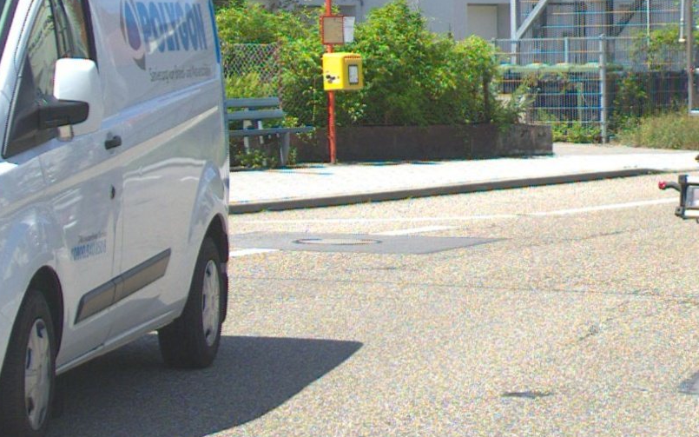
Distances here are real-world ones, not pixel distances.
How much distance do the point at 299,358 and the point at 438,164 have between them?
1967cm

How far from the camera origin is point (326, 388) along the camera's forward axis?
13.7 m

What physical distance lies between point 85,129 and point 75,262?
0.56 metres

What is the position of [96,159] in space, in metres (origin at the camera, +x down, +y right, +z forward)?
(-0.24, -1.01, 11.96)

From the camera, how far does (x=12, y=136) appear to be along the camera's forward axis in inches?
445

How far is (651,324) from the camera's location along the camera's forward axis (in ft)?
56.9

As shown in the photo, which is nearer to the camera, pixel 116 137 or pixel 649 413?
pixel 116 137

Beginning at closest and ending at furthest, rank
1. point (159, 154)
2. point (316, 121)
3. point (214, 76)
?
1. point (159, 154)
2. point (214, 76)
3. point (316, 121)

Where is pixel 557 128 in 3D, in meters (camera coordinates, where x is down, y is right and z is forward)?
(-1.16, 2.69, 38.29)

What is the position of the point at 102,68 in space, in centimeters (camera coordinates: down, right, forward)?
(-59, -97, 1169)

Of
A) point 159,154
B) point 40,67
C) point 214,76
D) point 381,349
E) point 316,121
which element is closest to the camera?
point 40,67

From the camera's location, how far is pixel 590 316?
689 inches

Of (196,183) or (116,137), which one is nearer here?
(116,137)

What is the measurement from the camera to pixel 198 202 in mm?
13627

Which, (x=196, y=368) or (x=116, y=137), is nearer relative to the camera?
(x=116, y=137)

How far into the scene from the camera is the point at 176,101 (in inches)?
524

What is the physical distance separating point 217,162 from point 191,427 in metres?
1.98

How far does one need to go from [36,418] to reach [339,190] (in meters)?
18.4

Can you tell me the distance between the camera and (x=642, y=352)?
1556 cm

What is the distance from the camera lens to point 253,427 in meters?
12.5

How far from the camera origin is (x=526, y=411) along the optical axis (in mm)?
13046

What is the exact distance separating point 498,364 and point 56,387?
398 centimetres

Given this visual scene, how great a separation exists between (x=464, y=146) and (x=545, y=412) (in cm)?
2403
